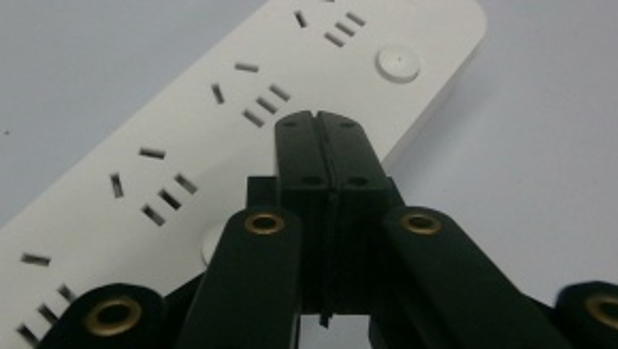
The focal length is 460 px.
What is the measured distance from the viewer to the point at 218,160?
0.442ft

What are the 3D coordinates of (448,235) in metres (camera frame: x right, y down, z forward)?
(0.023, 0.010, 0.077)

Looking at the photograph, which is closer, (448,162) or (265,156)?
(265,156)

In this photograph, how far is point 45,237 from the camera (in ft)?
0.390

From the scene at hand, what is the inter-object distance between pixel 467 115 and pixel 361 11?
0.207 feet

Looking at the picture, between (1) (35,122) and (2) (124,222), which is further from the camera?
(1) (35,122)

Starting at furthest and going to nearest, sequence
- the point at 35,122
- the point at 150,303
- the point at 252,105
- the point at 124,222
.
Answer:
the point at 35,122, the point at 252,105, the point at 124,222, the point at 150,303

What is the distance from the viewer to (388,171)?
177 millimetres

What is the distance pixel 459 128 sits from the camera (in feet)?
0.621

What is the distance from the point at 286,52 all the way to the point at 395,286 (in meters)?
0.102

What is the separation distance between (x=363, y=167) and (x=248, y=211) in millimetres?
26

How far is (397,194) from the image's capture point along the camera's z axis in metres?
0.093

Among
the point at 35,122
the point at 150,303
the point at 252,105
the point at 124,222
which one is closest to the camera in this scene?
the point at 150,303

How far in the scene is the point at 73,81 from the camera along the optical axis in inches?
6.96

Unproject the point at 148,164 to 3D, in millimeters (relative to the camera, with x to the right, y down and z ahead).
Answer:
(-47, -3, 131)

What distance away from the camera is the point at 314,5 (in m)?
0.165

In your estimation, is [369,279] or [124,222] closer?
[369,279]

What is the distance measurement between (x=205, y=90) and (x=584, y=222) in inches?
5.74

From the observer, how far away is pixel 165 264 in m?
0.120

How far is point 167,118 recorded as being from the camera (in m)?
0.138

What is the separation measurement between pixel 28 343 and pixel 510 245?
0.505 feet

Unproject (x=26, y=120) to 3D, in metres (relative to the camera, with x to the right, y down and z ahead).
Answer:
(-0.106, -0.020, 0.167)

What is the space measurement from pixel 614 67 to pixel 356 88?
0.136m
